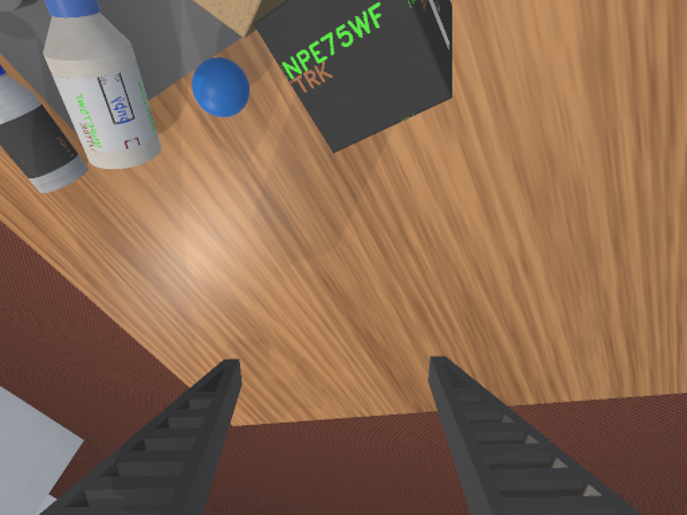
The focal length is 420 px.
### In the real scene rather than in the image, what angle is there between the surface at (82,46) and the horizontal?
45°

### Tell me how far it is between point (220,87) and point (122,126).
0.08 metres

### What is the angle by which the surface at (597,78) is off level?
0°

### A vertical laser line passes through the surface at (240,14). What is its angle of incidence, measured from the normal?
0°

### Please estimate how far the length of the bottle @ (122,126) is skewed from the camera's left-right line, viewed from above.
89°

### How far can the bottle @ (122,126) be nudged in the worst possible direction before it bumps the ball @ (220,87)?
0.04 metres

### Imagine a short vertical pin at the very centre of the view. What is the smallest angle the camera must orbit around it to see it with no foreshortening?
47°

